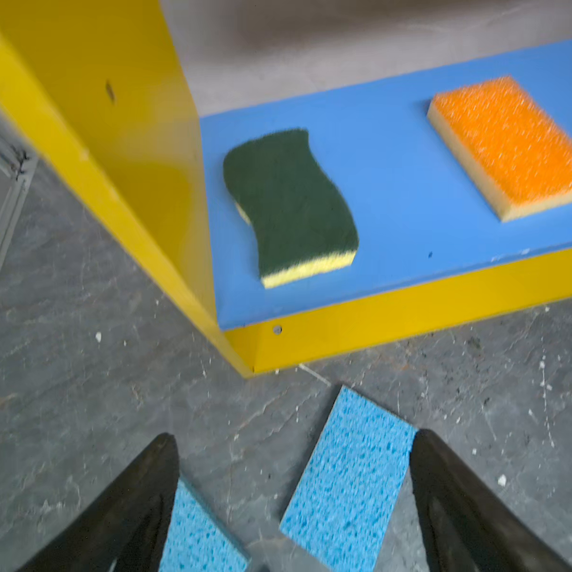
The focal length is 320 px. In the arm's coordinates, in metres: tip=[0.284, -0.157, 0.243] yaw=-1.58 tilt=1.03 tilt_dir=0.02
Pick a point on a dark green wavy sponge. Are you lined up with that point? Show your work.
Dark green wavy sponge: pixel (293, 207)
Where the gripper would land if it went straight down: (307, 476)
Gap right in the image ≈ -0.003 m
Gap up in the image ≈ 0.143 m
Image right, in the arm's axes = (cos(yaw), sin(yaw)) = (cos(-1.58), sin(-1.58)) = (-0.009, -1.000)
Image up, in the arm's axes = (-sin(yaw), cos(yaw)) = (1.000, -0.009)
Move = gap right × image right + gap up × image up = -0.003 × (-0.009, -1.000) + 0.143 × (1.000, -0.009) = (0.143, 0.002) m
Goal = tip + move = (0.284, -0.157) + (0.143, 0.002) = (0.427, -0.155) m
Distance to move = √(0.143² + 0.002²) = 0.143 m
Lined up (within 0.02 m)? 0.143 ≥ 0.02, so no
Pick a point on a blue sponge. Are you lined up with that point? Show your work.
Blue sponge: pixel (344, 499)
Where the gripper would land if it went straight down: (307, 476)
Gap right in the image ≈ 0.030 m
Gap up in the image ≈ -0.016 m
Image right, in the arm's axes = (cos(yaw), sin(yaw)) = (cos(-1.58), sin(-1.58)) = (-0.009, -1.000)
Image up, in the arm's axes = (-sin(yaw), cos(yaw)) = (1.000, -0.009)
Move = gap right × image right + gap up × image up = 0.030 × (-0.009, -1.000) + (-0.016) × (1.000, -0.009) = (-0.016, -0.030) m
Goal = tip + move = (0.284, -0.157) + (-0.016, -0.030) = (0.268, -0.187) m
Distance to move = √((-0.016)² + (-0.030)²) = 0.034 m
Lined up (within 0.02 m)? 0.034 ≥ 0.02, so no
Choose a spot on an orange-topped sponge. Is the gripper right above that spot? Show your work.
Orange-topped sponge: pixel (525, 163)
Where the gripper would land if it went straight down: (307, 476)
Gap right in the image ≈ 0.160 m
Gap up in the image ≈ 0.172 m
Image right, in the arm's axes = (cos(yaw), sin(yaw)) = (cos(-1.58), sin(-1.58)) = (-0.009, -1.000)
Image up, in the arm's axes = (-sin(yaw), cos(yaw)) = (1.000, -0.009)
Move = gap right × image right + gap up × image up = 0.160 × (-0.009, -1.000) + 0.172 × (1.000, -0.009) = (0.171, -0.162) m
Goal = tip + move = (0.284, -0.157) + (0.171, -0.162) = (0.455, -0.319) m
Distance to move = √(0.171² + (-0.162)²) = 0.236 m
Lined up (within 0.02 m)? 0.236 ≥ 0.02, so no
